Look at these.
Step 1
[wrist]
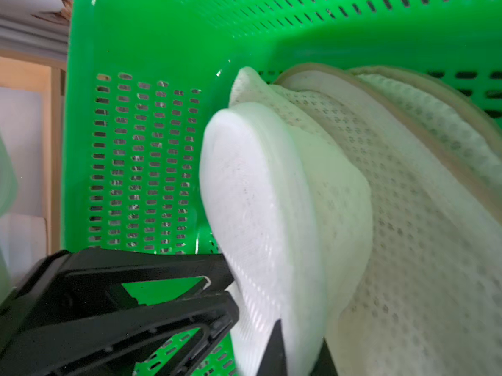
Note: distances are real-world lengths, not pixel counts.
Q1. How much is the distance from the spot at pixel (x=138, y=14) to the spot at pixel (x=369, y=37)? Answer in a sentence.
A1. They're about 157 mm apart.

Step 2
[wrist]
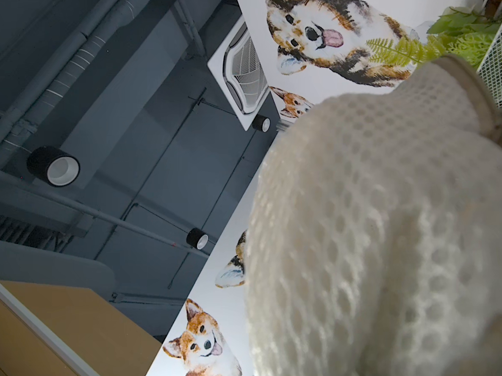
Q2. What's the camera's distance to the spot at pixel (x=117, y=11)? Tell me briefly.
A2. Around 1811 mm.

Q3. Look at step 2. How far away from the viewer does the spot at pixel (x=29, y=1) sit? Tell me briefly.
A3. 2181 mm.

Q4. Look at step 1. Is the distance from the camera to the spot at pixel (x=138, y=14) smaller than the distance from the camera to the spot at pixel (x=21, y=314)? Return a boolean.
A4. false

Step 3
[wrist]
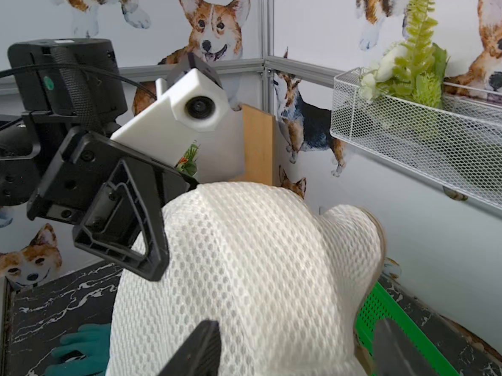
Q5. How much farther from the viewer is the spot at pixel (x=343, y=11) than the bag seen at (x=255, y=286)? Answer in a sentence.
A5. The spot at pixel (x=343, y=11) is farther by 456 mm.

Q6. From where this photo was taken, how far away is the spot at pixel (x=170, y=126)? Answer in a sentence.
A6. It's about 241 mm away.

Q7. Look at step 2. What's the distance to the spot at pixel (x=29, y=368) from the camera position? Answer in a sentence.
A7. It's roughly 1214 mm from the lens.

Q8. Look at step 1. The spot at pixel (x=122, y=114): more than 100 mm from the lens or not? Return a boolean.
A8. true

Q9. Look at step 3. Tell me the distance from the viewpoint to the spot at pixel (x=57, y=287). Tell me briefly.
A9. Around 745 mm.

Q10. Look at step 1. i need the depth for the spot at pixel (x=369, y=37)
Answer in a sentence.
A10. I'd estimate 126 mm.

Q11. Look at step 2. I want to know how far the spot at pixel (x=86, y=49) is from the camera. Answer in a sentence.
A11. I'd say 1771 mm.

